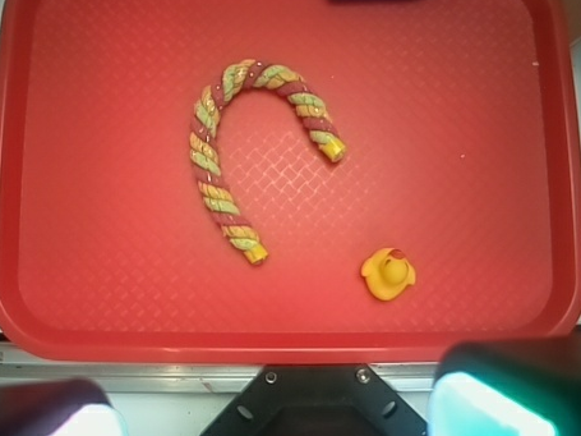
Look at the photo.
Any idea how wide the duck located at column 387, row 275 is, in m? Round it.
0.03 m or so.

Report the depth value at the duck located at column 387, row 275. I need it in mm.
Around 271 mm.

